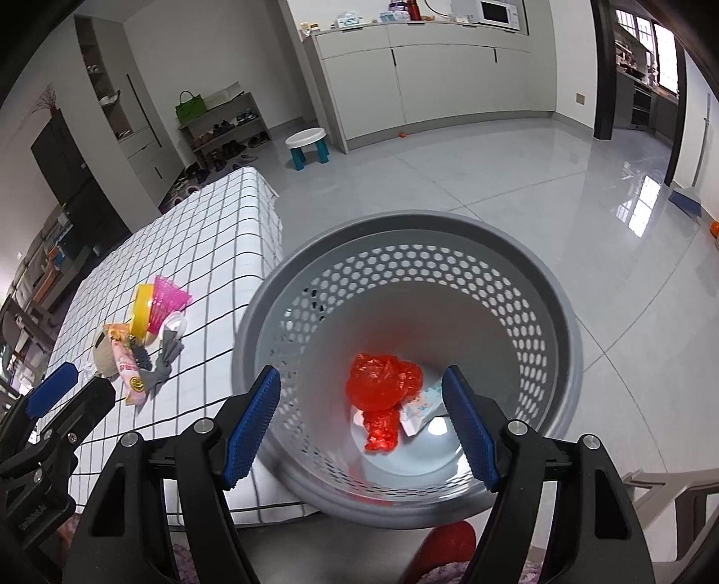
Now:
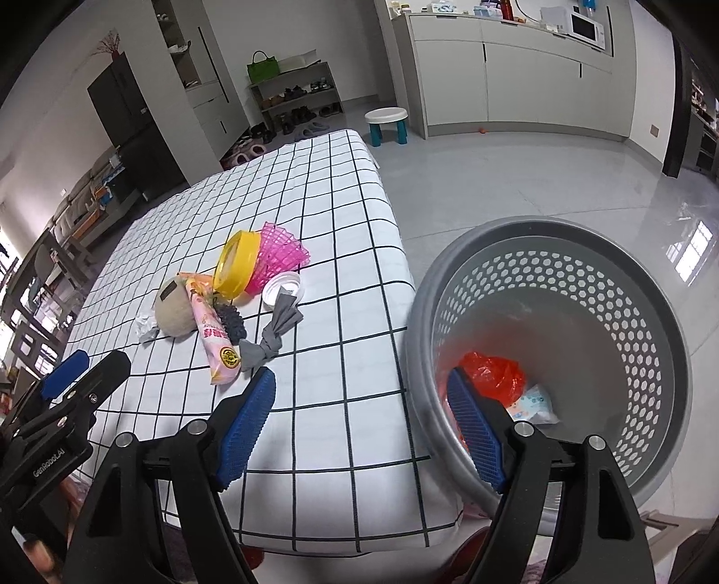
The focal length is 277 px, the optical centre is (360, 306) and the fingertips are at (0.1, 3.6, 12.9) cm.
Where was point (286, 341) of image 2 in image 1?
[174, 367]
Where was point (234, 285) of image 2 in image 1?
[139, 329]
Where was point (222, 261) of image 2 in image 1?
[133, 310]
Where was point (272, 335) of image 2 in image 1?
[162, 363]
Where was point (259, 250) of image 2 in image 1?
[152, 298]
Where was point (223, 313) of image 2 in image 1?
[136, 352]
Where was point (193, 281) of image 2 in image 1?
[112, 330]
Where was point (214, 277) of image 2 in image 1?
[130, 325]
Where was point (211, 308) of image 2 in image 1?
[127, 349]
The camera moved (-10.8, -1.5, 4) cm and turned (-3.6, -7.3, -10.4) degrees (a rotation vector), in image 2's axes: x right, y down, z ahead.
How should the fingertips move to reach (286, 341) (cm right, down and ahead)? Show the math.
Same point in image 1: (174, 367)
Lens distortion: too large to triangulate
Depth by eye: about 22.2 cm
Right of the camera: about -6.1 cm
Down from the camera: about 2.9 cm
Offset = (right, down, depth) - fingertips = (-6.1, 2.9, 22.2) - (0.1, 3.6, 12.9) = (-6.2, -0.7, 9.3) cm
Would the fingertips close on that exact spot? no
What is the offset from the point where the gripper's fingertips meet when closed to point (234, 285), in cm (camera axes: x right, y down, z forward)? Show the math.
Same point in image 1: (139, 329)
Lens distortion: too large to triangulate
Depth by eye: about 23.9 cm
Right of the camera: about -11.8 cm
Down from the camera: about -1.9 cm
Offset = (right, down, depth) - fingertips = (-11.8, -1.9, 23.9) - (0.1, 3.6, 12.9) = (-11.9, -5.5, 11.0) cm
Would the fingertips close on that exact spot? no
